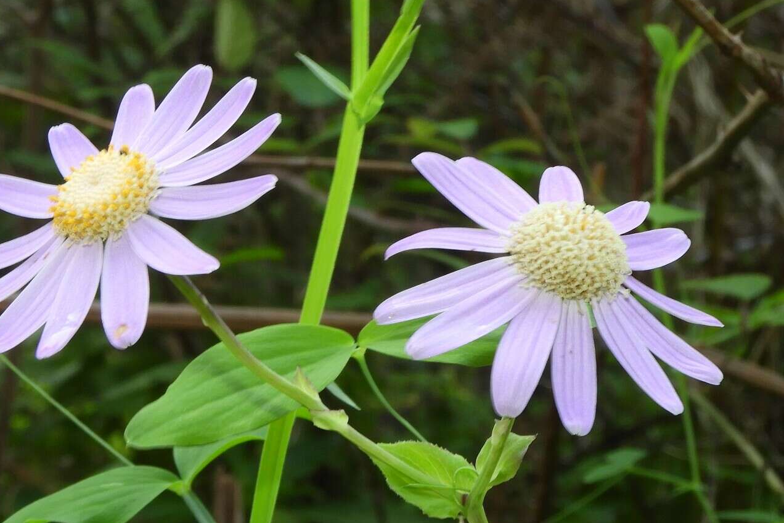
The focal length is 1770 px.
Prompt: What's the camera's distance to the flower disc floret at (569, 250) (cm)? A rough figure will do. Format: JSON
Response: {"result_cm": 20}

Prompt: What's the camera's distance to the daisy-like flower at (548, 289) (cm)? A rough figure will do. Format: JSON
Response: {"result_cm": 20}

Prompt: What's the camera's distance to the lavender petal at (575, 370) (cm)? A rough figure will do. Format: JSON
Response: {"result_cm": 19}

